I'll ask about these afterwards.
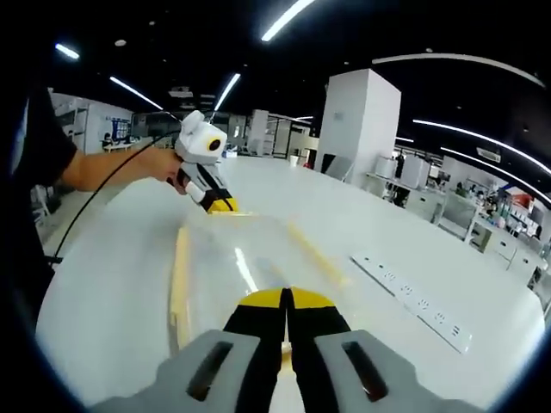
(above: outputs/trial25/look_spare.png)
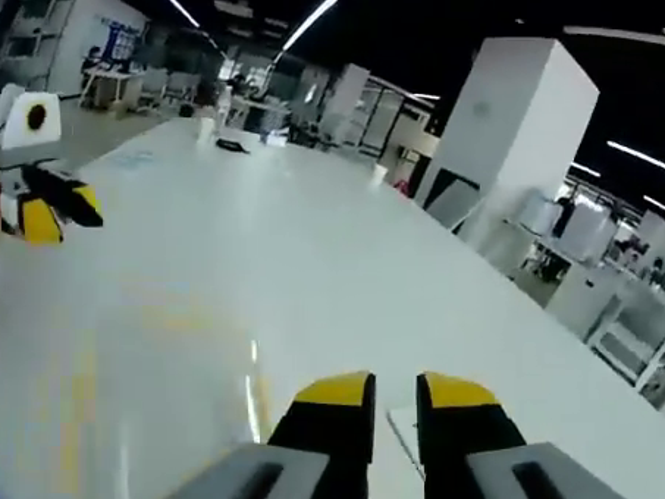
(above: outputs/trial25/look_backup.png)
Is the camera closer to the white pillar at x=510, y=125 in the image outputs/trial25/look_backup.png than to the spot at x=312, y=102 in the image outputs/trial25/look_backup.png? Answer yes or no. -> yes
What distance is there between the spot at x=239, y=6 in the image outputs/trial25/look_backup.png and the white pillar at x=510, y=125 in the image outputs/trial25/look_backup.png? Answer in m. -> 5.44m
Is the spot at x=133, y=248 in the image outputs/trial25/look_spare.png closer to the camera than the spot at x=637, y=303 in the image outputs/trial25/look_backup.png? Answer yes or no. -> yes
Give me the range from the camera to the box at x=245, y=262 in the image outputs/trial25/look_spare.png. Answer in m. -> 0.27m
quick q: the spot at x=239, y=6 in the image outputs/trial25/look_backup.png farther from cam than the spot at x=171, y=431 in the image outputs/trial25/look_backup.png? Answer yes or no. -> yes
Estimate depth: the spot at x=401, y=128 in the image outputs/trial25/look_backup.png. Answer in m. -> 6.25m
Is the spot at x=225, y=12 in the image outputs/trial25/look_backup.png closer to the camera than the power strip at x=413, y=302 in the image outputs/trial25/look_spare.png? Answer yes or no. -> no
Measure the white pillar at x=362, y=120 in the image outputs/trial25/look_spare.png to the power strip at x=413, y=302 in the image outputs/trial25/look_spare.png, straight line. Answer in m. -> 2.94m
